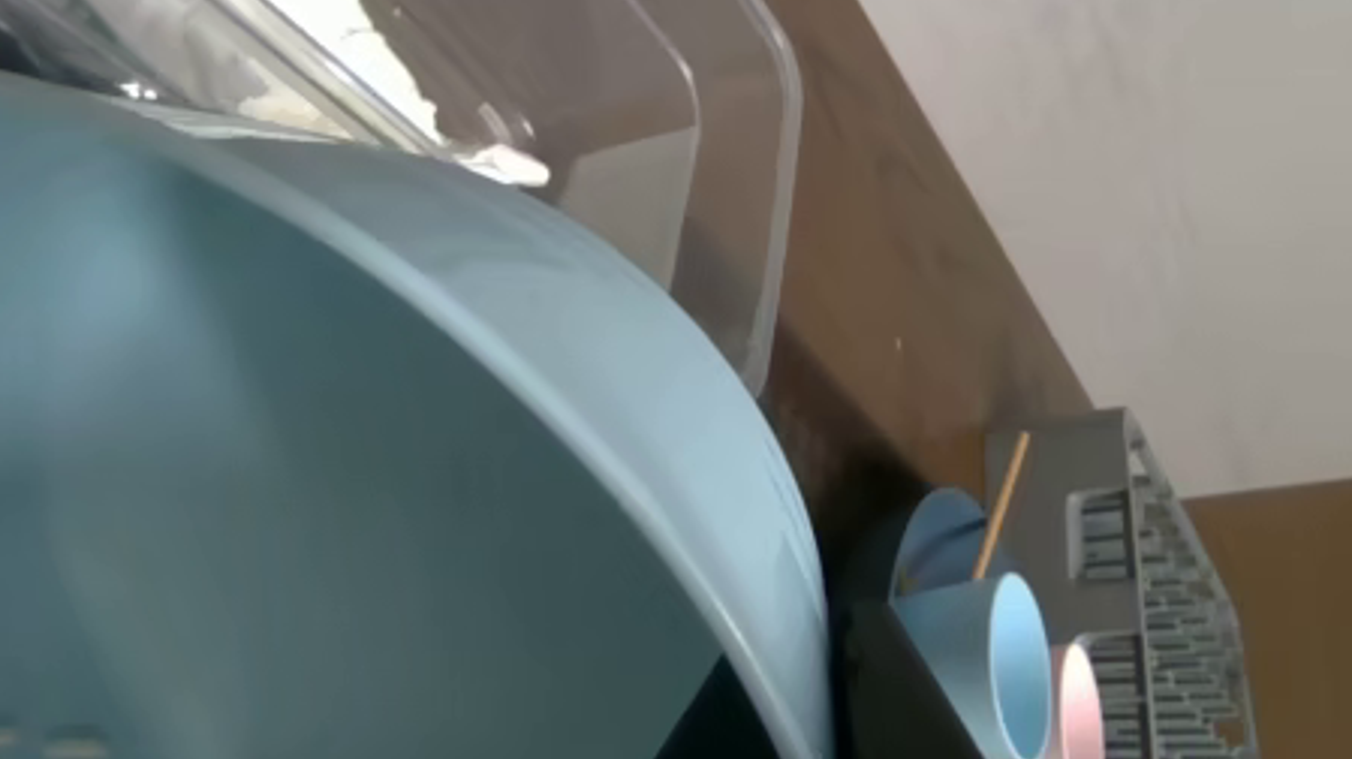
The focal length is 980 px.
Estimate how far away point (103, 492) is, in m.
0.101
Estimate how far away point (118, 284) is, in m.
0.095
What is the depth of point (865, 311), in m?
0.566
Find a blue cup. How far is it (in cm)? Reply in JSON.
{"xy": [974, 621], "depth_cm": 39.7}
